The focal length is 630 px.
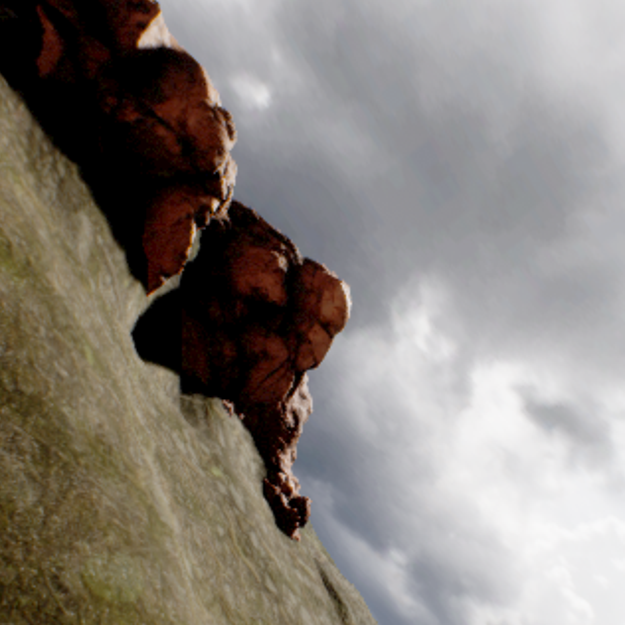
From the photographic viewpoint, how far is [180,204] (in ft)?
73.9

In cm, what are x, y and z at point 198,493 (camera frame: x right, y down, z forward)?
(-358, 583, 1989)

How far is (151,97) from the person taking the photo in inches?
879

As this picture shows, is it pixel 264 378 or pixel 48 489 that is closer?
pixel 48 489

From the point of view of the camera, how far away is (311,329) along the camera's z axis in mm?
30402

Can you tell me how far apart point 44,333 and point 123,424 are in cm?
276

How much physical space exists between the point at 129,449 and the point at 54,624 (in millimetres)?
5298

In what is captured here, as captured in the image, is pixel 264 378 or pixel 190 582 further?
pixel 264 378

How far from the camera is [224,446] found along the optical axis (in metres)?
25.5

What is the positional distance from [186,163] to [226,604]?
1405cm

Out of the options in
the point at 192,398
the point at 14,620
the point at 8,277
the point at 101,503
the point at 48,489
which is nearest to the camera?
the point at 14,620

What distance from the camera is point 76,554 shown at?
10.5 m

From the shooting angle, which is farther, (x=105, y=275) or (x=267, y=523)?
(x=267, y=523)

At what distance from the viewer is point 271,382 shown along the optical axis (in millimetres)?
30292

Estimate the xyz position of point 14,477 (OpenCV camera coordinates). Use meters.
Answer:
(-4.72, 2.73, 10.43)

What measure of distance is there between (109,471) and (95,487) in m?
0.82

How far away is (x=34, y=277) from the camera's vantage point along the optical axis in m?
14.1

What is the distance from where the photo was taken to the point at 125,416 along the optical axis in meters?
15.3

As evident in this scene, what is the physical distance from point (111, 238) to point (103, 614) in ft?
41.8

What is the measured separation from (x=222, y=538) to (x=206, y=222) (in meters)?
10.9

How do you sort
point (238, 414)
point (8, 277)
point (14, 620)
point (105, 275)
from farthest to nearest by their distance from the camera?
1. point (238, 414)
2. point (105, 275)
3. point (8, 277)
4. point (14, 620)

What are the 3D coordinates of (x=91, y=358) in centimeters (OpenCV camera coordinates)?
(-491, 120, 1503)

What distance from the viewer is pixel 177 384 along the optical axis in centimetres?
2384
